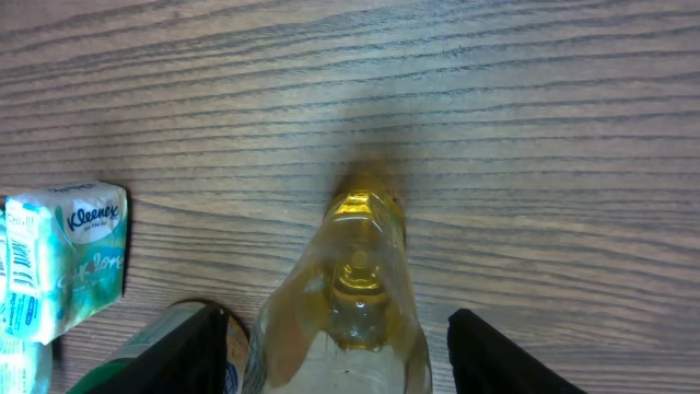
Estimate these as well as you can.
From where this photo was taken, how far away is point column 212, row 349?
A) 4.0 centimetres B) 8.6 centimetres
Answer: B)
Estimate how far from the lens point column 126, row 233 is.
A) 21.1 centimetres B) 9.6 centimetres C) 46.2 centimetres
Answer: A)
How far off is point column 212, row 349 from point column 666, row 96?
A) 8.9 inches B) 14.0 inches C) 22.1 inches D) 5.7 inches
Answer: A)
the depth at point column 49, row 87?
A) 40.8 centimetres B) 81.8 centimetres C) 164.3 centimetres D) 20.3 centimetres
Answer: D)
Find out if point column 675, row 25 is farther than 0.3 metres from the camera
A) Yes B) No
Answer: B)
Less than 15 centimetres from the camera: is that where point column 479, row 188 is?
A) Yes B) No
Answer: B)
